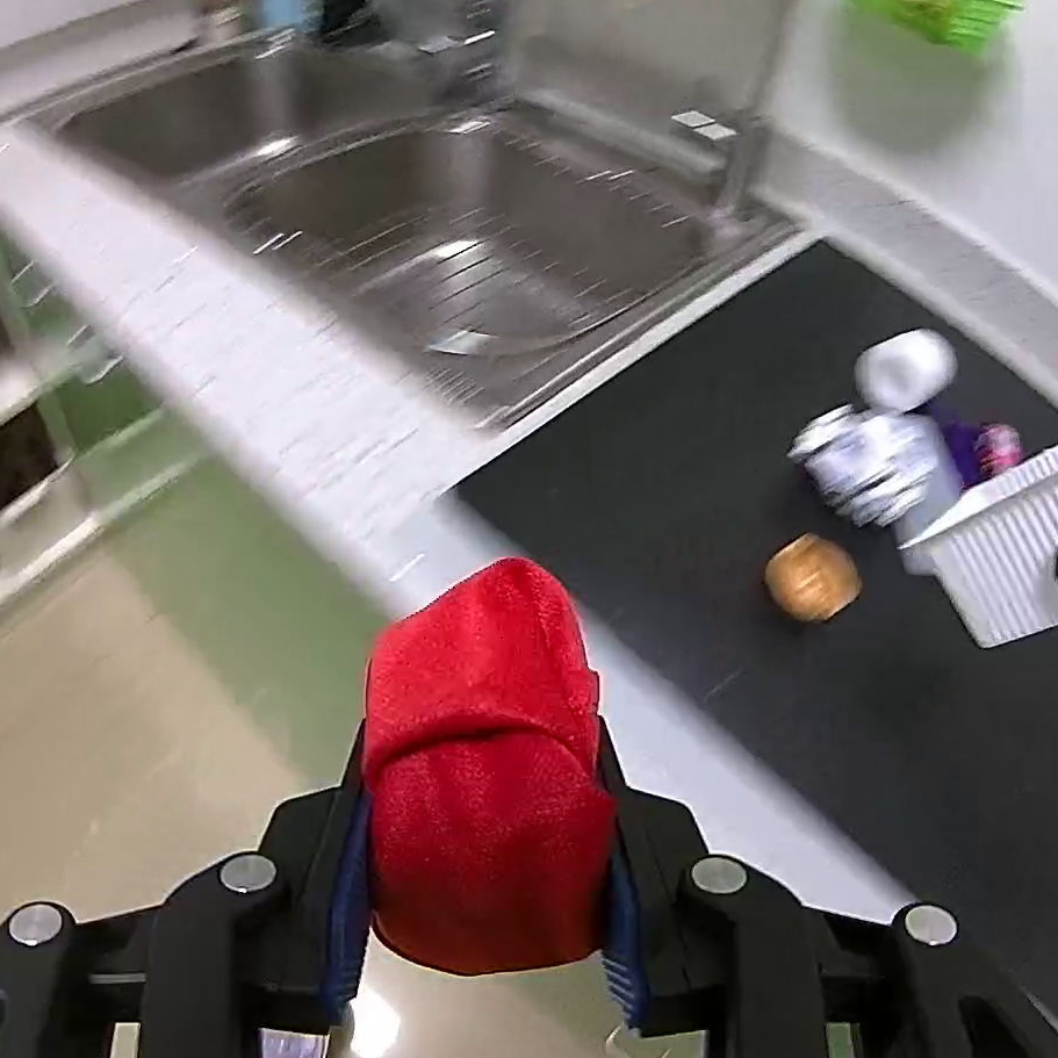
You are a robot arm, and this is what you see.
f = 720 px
**Question:** How wide does the red cloth measure? Report lengths in centimetres. Return JSON.
**Answer:** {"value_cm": 3.0}

